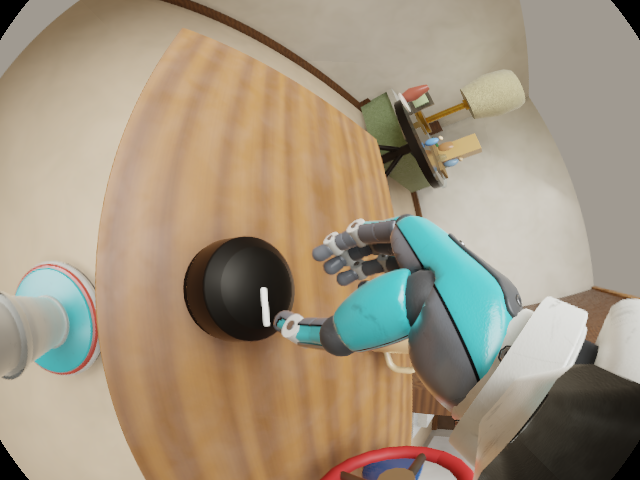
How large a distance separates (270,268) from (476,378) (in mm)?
146

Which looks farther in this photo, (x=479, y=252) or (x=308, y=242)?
(x=479, y=252)

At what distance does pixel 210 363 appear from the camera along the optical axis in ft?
0.513

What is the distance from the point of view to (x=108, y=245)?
4.63 inches

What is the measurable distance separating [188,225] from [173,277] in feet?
0.152

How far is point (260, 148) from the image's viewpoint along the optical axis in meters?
0.250

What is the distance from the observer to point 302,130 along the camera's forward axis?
31.8 centimetres

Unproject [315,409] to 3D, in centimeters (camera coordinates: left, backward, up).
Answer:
(0.5, -21.8, -20.1)

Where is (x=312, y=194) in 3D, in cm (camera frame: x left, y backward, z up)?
(1.0, -30.1, 6.1)

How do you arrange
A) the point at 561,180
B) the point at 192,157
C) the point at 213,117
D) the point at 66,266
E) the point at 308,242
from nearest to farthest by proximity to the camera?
the point at 192,157
the point at 213,117
the point at 308,242
the point at 66,266
the point at 561,180

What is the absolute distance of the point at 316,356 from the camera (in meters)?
0.241

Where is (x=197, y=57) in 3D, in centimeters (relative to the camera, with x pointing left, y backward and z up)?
(15.9, -19.7, 23.7)

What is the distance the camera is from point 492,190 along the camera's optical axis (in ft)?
8.207

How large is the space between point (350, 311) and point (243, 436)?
8.06 inches

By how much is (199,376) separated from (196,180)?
0.567ft

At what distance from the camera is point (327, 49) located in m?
1.740

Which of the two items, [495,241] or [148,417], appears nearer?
[148,417]

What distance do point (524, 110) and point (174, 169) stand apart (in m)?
4.165

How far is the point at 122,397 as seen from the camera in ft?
0.304

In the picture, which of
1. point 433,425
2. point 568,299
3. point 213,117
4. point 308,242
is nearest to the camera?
point 213,117

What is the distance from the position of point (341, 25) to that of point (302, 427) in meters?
2.563

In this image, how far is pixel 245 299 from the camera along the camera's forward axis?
0.141 metres

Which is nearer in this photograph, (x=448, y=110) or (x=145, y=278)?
(x=145, y=278)
